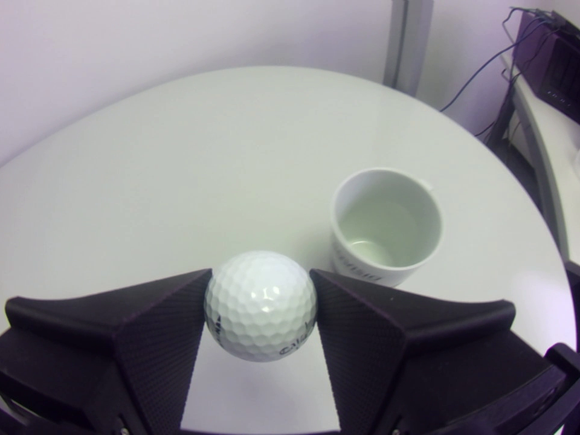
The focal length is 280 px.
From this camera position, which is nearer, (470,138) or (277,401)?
(277,401)

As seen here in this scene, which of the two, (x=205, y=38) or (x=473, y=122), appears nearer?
(x=205, y=38)

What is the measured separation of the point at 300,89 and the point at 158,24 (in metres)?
0.312

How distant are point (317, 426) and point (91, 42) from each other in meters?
0.677

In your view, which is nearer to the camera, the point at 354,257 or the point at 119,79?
the point at 354,257

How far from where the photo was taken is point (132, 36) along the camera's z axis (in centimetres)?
38.5

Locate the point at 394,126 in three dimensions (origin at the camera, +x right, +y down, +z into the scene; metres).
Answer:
(0.156, -0.130, 0.370)

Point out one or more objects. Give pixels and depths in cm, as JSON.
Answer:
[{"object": "ball", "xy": [261, 305], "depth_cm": 10.8}, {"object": "cup", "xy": [337, 208], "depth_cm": 19.2}]

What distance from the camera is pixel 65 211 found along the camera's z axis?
0.313m

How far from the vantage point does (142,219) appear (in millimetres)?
301

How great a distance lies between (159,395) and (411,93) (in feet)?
1.718

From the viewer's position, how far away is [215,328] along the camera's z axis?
113mm

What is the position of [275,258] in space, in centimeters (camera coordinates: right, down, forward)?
(-0.6, 1.9, 12.5)

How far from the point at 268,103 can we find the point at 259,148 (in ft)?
0.348

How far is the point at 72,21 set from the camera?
29.2 centimetres

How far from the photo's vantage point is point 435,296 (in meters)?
0.238

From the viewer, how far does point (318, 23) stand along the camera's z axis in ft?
1.676

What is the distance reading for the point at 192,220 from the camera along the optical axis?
297 millimetres
